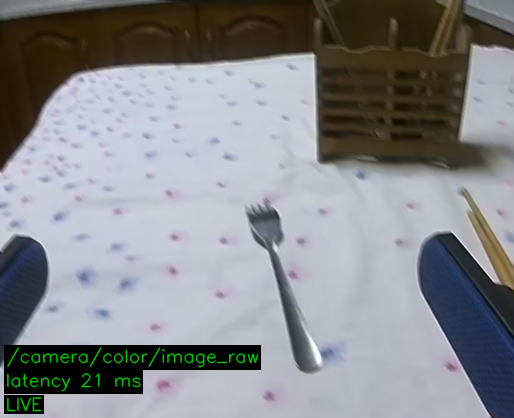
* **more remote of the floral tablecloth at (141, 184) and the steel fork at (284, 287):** The floral tablecloth.
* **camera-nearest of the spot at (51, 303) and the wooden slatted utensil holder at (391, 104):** The spot at (51, 303).
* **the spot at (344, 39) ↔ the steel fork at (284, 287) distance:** 262mm.
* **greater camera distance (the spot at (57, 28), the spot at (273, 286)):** The spot at (57, 28).
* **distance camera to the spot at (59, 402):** 218mm.
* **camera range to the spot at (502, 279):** 285mm.
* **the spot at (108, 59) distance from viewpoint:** 1373mm.
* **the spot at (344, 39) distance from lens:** 426mm.
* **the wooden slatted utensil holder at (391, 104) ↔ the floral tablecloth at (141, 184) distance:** 242mm.
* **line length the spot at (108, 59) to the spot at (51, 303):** 1271mm.
